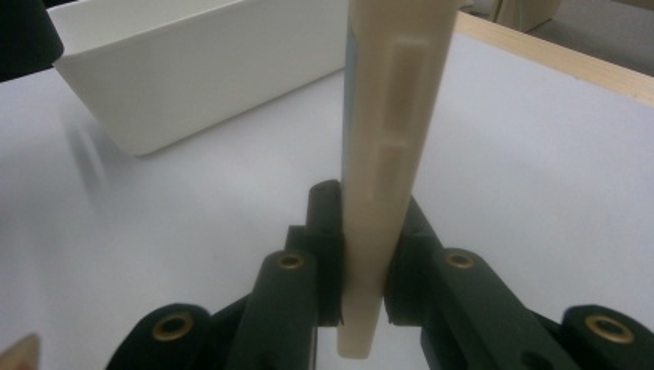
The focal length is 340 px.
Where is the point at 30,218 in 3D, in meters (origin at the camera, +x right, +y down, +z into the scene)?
(-0.214, 0.025, 0.240)

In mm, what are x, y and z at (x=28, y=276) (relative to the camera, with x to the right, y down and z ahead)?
(-188, 58, 210)

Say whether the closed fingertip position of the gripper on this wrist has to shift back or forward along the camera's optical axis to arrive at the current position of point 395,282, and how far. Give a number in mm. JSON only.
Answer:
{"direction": "back", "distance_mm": 34}

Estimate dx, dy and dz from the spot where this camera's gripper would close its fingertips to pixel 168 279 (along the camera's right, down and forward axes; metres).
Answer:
(-0.106, 0.052, 0.092)

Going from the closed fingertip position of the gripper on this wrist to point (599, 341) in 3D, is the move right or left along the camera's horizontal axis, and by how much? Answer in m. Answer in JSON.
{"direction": "right", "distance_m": 0.033}

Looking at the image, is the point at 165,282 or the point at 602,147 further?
the point at 602,147

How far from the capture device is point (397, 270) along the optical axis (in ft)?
0.253

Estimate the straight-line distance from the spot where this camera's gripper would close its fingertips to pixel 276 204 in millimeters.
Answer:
134

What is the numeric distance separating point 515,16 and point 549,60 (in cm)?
157.0

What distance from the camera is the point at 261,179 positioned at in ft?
0.836

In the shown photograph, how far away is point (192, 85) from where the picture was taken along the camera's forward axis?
0.846 feet

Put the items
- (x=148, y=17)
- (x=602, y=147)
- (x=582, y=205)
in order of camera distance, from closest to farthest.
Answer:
1. (x=582, y=205)
2. (x=602, y=147)
3. (x=148, y=17)

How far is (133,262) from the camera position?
0.213 m

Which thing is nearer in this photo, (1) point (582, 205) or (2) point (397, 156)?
(2) point (397, 156)

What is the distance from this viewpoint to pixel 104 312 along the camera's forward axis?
0.192 m

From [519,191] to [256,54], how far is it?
22.7 centimetres

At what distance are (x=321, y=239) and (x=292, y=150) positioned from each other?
20.3 centimetres

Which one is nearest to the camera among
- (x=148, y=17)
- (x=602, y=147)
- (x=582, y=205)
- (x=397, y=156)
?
(x=397, y=156)

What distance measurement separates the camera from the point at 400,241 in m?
0.077

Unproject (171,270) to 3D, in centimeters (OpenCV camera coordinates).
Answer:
(-9.7, 5.4, 20.8)

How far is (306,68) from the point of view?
314mm

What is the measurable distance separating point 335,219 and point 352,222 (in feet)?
0.035

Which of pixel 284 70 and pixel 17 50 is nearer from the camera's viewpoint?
pixel 17 50

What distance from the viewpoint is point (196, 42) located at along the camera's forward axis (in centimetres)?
24.0

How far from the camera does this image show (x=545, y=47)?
394 millimetres

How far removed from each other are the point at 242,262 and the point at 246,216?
0.118 feet

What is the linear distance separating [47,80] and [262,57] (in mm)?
266
